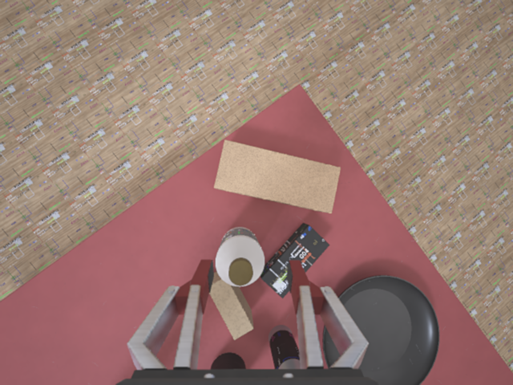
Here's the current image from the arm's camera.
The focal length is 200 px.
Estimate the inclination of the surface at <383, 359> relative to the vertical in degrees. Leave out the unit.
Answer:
90
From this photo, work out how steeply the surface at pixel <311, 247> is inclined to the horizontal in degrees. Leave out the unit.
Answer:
0
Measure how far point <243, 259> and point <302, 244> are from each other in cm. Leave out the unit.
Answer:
14.9
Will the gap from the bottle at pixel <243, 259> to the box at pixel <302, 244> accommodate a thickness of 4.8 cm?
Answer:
nope
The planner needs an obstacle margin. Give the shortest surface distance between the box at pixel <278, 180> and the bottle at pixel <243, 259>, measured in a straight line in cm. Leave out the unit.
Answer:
6.1
